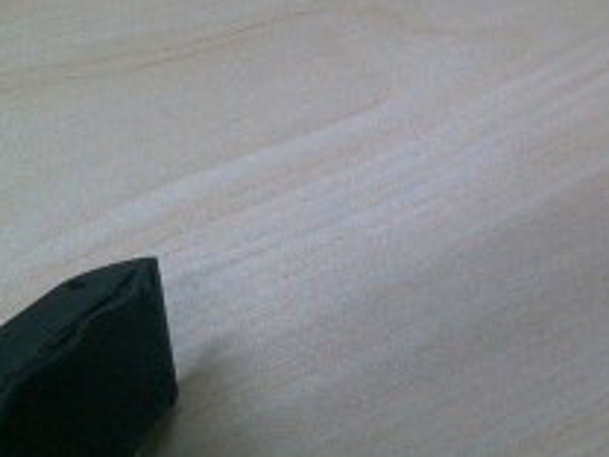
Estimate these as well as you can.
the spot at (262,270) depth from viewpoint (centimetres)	11
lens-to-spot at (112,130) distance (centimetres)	13
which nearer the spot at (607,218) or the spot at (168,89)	spot at (607,218)
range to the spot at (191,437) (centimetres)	10
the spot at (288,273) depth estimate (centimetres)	11
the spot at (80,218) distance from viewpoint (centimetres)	12
